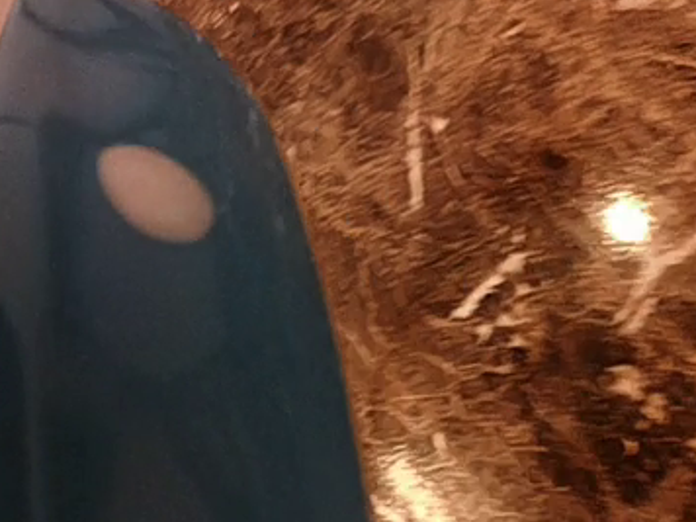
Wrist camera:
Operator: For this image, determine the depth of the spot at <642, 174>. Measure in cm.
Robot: 23.3 centimeters
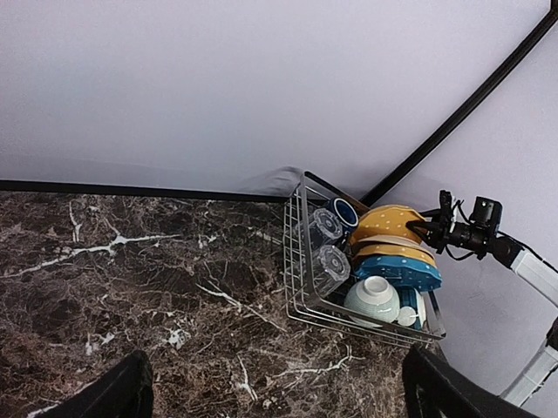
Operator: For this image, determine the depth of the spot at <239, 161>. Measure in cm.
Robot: 56.8 centimeters
